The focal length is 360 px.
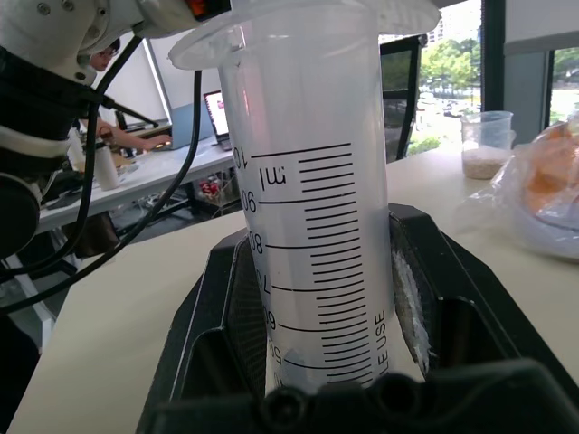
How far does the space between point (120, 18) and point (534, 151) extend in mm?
382

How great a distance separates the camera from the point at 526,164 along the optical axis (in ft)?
1.15

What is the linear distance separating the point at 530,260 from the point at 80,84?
36.5cm

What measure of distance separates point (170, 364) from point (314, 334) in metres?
0.03

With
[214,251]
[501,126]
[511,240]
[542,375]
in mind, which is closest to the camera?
[542,375]

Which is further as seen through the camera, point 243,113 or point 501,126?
point 501,126

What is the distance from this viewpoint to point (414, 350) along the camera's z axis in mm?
70

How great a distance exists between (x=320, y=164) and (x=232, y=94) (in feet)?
0.07

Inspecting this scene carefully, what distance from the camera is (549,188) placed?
313mm

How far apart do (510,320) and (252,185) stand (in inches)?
2.07

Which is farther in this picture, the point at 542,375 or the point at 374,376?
the point at 374,376

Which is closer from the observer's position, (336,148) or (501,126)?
(336,148)

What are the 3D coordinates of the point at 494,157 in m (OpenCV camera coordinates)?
(0.290, -0.082, 0.491)

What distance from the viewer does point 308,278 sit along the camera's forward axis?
0.07 metres

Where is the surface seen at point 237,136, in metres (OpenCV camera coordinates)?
(-0.010, -0.016, 0.073)

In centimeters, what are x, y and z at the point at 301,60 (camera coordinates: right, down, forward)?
(0.3, -2.9, 6.7)

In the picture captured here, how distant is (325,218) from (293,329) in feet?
0.09

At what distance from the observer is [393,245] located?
3.07 inches

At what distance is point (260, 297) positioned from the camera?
0.08m

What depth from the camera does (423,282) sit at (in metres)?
0.06

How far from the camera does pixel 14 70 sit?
18.8 cm

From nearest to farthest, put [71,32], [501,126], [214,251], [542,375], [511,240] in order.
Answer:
[542,375] → [214,251] → [71,32] → [511,240] → [501,126]

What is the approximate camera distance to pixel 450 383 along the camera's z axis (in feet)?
0.18
